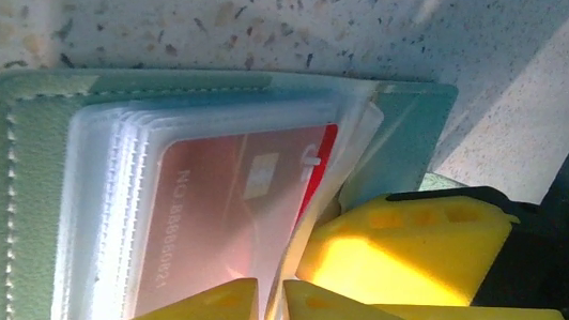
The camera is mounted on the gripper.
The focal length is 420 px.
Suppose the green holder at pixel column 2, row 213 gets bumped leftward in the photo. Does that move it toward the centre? no
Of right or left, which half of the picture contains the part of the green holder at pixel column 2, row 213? left
